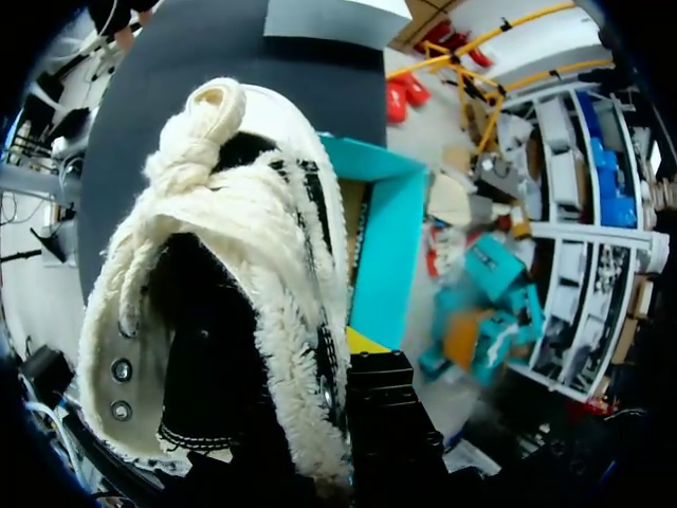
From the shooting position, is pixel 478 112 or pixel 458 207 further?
pixel 478 112

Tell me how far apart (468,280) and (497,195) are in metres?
0.626

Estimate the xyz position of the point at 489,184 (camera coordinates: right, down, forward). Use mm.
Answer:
(951, -419, 1155)

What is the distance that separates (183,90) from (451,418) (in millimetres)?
3108

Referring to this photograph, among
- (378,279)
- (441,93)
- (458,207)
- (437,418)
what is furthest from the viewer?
(437,418)

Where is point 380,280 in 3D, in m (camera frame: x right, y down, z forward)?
(0.062, 0.046, 0.337)

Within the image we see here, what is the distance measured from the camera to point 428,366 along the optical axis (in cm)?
141.0

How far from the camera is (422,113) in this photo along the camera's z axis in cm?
130.3

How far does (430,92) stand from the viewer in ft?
4.292

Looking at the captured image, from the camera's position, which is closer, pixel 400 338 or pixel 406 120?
pixel 400 338

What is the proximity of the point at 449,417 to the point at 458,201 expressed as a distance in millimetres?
2277

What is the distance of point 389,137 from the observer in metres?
1.250

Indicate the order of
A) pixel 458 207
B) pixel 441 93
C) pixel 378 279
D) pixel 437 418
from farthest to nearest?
pixel 437 418, pixel 441 93, pixel 458 207, pixel 378 279

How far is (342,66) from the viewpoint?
0.363m

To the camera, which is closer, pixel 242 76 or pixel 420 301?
pixel 242 76

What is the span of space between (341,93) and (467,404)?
2972mm

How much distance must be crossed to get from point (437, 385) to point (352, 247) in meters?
1.861

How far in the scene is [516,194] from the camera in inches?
44.57

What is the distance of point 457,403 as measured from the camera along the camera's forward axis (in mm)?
1759

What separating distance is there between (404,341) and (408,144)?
1.307 m

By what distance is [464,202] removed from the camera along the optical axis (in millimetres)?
1197

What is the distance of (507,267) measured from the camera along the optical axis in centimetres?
97.3

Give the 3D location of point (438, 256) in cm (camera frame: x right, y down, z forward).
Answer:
(61.5, 3.7, 130.5)
